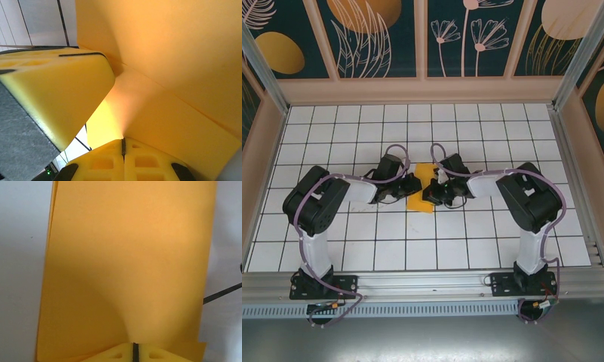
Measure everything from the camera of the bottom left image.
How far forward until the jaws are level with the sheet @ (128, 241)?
Roughly 2.2 centimeters ahead of the tips.

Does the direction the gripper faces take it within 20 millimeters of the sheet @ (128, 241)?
no

